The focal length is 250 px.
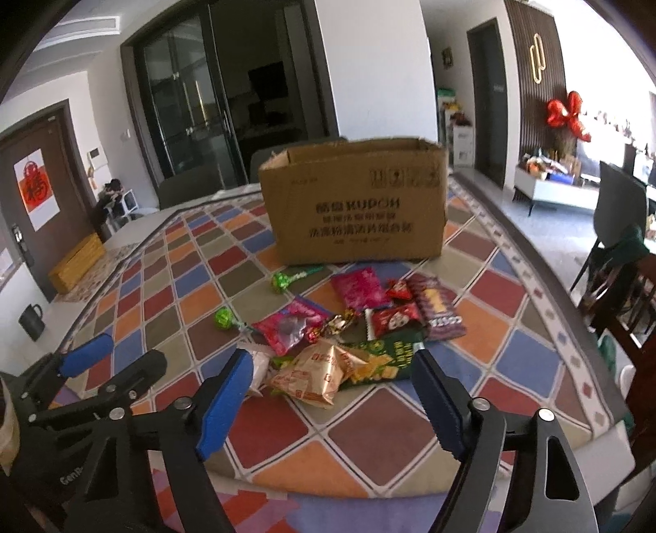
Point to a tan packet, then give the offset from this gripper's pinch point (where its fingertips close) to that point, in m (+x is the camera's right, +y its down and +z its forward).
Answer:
(315,376), offset (-0.014, 0.037, 0.058)

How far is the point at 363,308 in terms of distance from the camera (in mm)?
274

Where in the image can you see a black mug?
[30, 321]

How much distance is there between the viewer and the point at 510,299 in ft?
0.84

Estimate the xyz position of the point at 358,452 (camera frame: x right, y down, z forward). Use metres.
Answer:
(0.021, 0.132, 0.164)

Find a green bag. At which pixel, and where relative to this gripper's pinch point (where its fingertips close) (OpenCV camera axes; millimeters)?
(389, 356), offset (53, 32, 94)

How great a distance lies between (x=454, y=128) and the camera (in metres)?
2.72

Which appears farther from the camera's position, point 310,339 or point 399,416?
point 310,339

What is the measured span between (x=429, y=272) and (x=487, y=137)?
3.54 meters

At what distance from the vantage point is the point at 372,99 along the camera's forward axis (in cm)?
116.3

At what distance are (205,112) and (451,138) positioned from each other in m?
3.19

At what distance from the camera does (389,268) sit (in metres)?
0.34

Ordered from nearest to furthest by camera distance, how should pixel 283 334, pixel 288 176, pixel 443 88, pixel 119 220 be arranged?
pixel 283 334 → pixel 288 176 → pixel 119 220 → pixel 443 88

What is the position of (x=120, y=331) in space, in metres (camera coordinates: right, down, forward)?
(-0.374, 0.087, 0.325)

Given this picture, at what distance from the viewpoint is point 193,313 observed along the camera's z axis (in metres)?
0.33

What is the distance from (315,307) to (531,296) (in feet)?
0.92

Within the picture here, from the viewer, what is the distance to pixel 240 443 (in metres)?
0.18

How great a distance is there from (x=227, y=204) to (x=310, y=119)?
3.742 ft

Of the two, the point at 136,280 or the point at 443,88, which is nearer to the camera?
the point at 136,280

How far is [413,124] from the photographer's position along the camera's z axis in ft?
4.05
